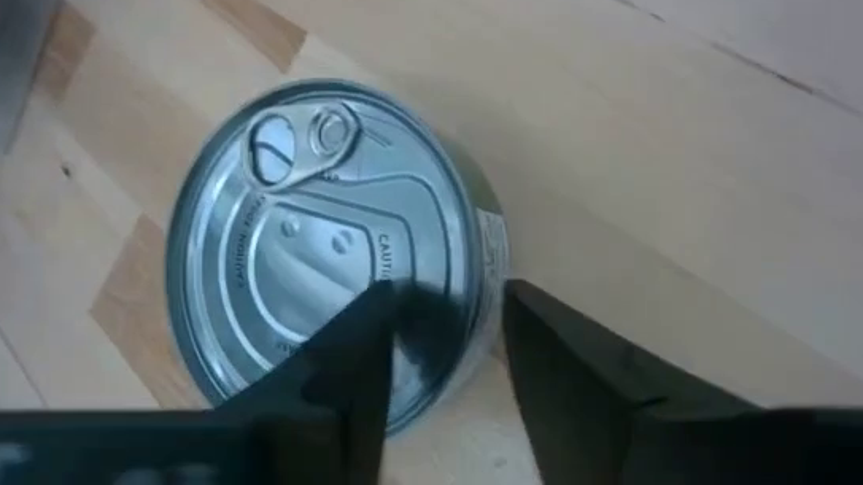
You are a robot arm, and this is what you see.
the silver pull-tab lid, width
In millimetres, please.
The real width of the silver pull-tab lid is roughly 18 mm.
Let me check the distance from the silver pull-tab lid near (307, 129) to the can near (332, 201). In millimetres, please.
The silver pull-tab lid near (307, 129) and the can near (332, 201) sit about 17 mm from each other.
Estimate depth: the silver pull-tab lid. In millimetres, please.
In camera coordinates, the silver pull-tab lid has a depth of 114 mm.
